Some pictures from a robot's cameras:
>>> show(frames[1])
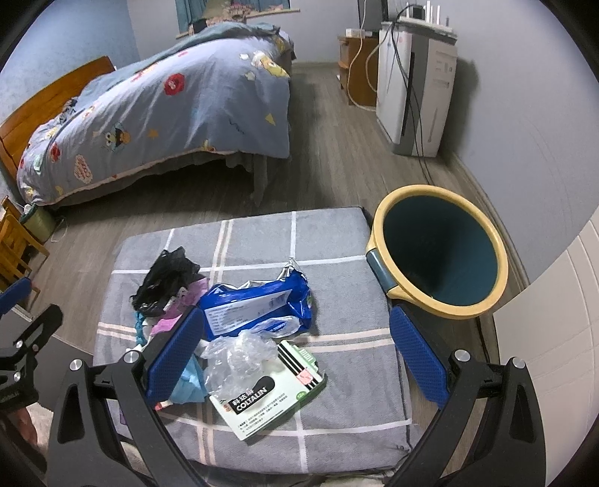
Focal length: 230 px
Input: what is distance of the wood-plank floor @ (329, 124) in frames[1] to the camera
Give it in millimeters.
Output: 1133
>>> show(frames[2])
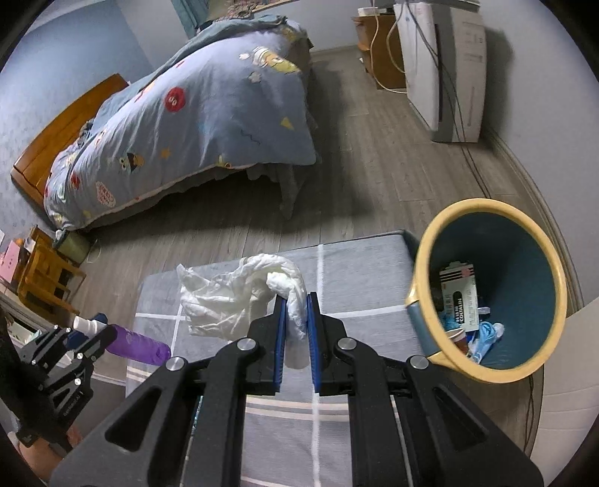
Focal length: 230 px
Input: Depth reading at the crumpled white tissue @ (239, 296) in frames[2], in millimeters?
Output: 126
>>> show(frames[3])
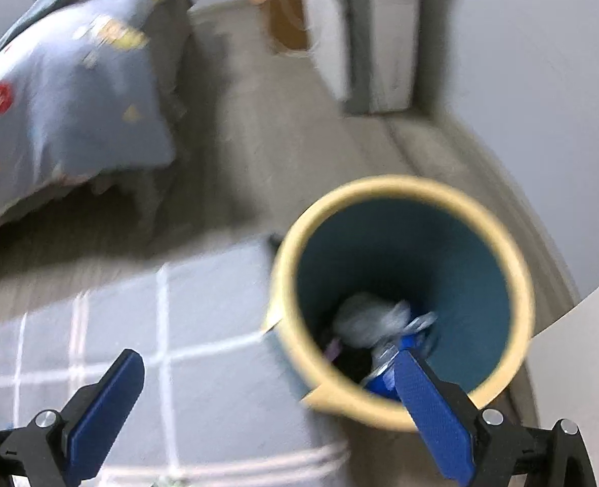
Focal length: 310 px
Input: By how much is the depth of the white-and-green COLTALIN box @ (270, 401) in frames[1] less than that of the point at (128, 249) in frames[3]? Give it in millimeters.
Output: 438
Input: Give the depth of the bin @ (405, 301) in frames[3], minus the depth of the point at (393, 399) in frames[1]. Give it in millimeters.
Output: 249
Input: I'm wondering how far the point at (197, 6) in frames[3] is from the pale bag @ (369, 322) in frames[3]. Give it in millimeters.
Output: 3119
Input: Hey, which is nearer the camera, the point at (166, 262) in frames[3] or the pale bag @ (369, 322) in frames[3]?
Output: pale bag @ (369, 322) in frames[3]
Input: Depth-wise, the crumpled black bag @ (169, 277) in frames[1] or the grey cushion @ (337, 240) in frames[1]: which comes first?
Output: crumpled black bag
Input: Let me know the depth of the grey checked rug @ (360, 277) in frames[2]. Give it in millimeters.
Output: 299
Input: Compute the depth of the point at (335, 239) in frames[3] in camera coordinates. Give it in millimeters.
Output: 363
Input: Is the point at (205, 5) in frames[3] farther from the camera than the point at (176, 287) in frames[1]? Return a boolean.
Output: true
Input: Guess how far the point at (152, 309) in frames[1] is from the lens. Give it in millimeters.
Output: 230
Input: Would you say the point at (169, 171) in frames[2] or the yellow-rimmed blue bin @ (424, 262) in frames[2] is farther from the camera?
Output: point at (169, 171) in frames[2]
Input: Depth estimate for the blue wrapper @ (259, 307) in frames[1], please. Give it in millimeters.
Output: 277
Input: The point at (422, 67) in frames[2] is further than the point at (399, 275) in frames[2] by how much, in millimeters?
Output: 283
